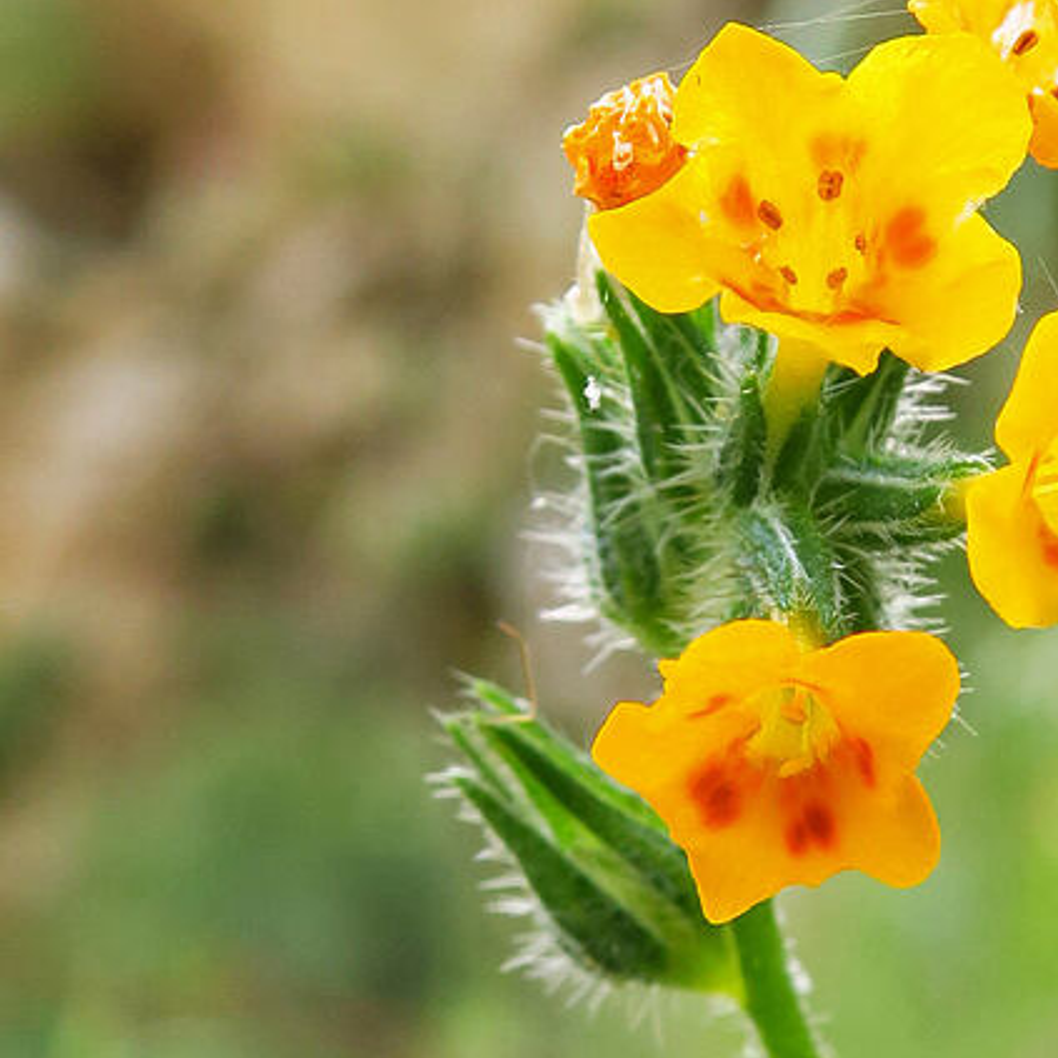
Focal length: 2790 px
depth of the orange-yellow flower located at (x=836, y=201)
Use mm. Number only. 85
How far from the camera would you say the green sepal located at (x=616, y=491) is in mm? Number only. 91
What's the camera's distance to the flower cluster located at (x=839, y=418) in mm? Number only. 88
Can you estimate how far the green sepal located at (x=616, y=491) is from the flower cluster located at (x=839, y=418) in mm? Number only. 8
